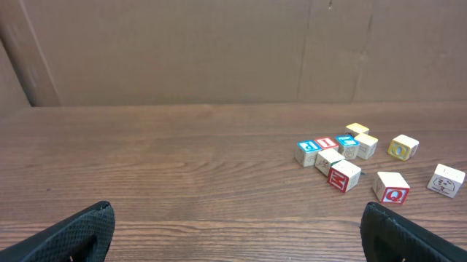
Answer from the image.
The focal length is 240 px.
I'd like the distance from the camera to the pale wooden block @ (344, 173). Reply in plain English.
0.329 meters.
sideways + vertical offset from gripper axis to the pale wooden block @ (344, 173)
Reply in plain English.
Move 0.154 meters to the right and 0.126 meters down.
